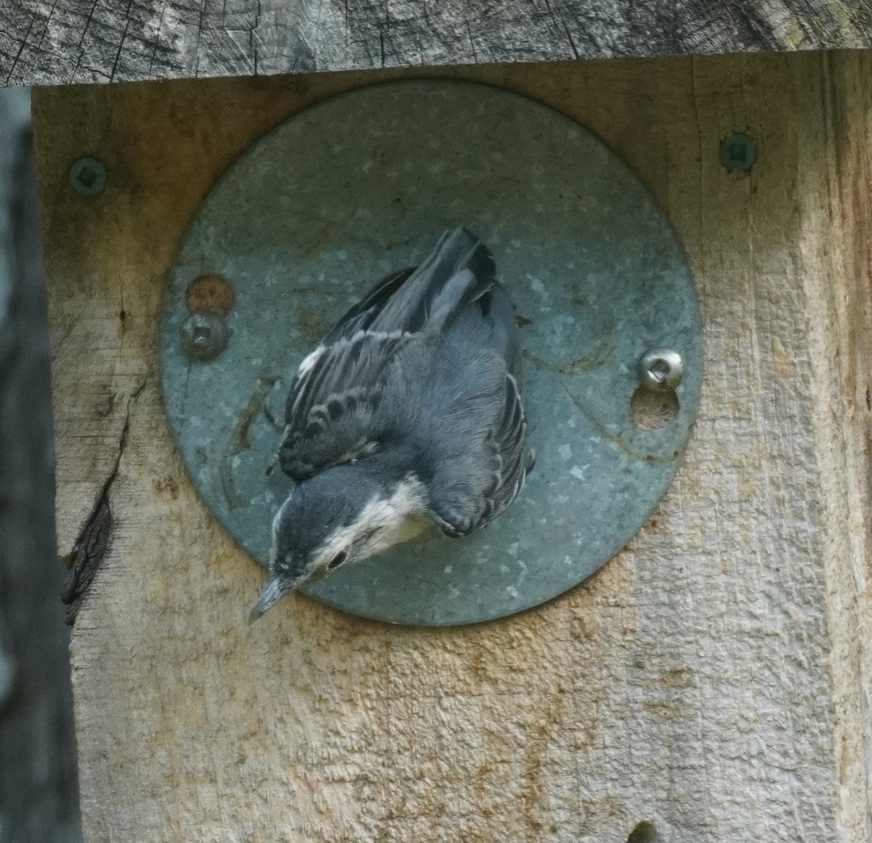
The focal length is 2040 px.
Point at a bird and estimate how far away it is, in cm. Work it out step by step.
Pixel: (402, 419)
Opposite edges: (256, 618), (493, 262)
Span in pixels = √((493 - 256)² + (618 - 262)²) = 428 px
Actual span ≈ 10.6 cm
Depth = focal length · actual span / span in pixels = 2040 · 10.6 / 428 = 50.5 cm
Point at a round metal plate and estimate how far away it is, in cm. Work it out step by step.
Pixel: (387, 224)
Opposite edges: (243, 154), (649, 511)
Span in pixels = √((649 - 243)² + (511 - 154)²) = 541 px
Actual span ≈ 14.1 cm
Depth = focal length · actual span / span in pixels = 2040 · 14.1 / 541 = 53.2 cm
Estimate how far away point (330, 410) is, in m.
0.50
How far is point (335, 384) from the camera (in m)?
0.50
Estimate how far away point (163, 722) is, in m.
0.54
